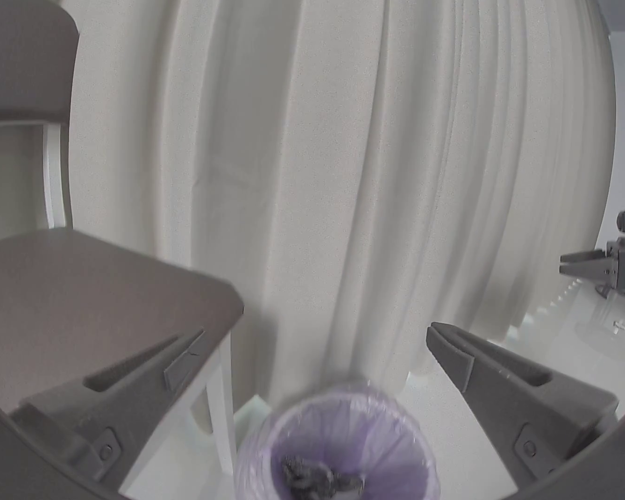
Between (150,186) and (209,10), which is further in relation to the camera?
(150,186)

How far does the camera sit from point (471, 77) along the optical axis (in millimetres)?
341

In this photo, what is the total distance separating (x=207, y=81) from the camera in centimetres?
22.1

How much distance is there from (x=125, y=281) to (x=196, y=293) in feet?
0.271

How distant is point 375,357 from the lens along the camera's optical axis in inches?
19.56

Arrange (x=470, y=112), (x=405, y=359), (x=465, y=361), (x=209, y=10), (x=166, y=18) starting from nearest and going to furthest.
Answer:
(x=465, y=361)
(x=209, y=10)
(x=166, y=18)
(x=470, y=112)
(x=405, y=359)

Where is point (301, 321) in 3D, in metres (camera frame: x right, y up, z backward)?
(-0.019, -0.130, -0.435)

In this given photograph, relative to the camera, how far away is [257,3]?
21.6cm

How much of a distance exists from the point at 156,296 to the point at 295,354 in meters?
0.310

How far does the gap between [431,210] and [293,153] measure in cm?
26.8

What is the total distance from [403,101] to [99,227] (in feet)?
1.799

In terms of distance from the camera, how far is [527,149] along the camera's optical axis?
0.523 metres

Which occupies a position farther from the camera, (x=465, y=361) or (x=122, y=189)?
(x=122, y=189)

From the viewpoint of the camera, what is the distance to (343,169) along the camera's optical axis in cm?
33.7

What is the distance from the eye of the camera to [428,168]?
360mm

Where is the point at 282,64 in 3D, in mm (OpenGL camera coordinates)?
(-47, 281, -302)

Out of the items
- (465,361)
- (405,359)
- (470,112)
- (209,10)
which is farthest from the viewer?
(405,359)

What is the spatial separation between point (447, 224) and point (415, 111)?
0.749ft

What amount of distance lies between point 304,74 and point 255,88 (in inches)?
3.62

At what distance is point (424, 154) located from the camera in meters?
0.357

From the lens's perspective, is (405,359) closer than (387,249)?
No

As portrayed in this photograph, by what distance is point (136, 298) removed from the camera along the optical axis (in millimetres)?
207

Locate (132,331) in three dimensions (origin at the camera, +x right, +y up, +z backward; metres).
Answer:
(-0.146, -0.072, -0.169)
